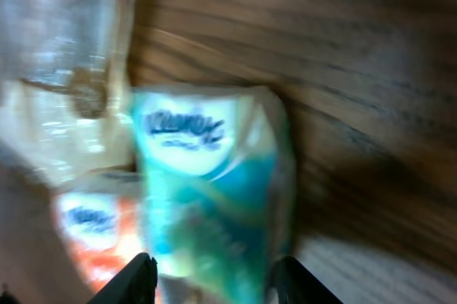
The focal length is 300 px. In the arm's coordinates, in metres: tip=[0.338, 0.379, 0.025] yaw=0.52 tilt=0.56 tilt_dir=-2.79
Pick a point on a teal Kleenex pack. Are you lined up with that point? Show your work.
Teal Kleenex pack: at (212, 181)
Spot straight below the gripper: (223, 269)
Error right in the picture ≈ -0.005 m
Error up in the picture ≈ 0.030 m
Picture right, in the arm's axes = (cos(yaw), sin(yaw)) = (cos(0.52), sin(0.52)) = (0.868, 0.497)
Picture up, in the arm's axes = (-sin(yaw), cos(yaw)) = (-0.497, 0.868)
Move = error right · picture right + error up · picture up = -0.005 · (0.868, 0.497) + 0.030 · (-0.497, 0.868) = (-0.019, 0.024) m
Goal = tip + move = (0.338, 0.379) + (-0.019, 0.024) = (0.319, 0.403) m
Distance to move = √((-0.019)² + 0.024²) = 0.031 m
Lined up (within 0.02 m)? 0.031 ≥ 0.02, so no
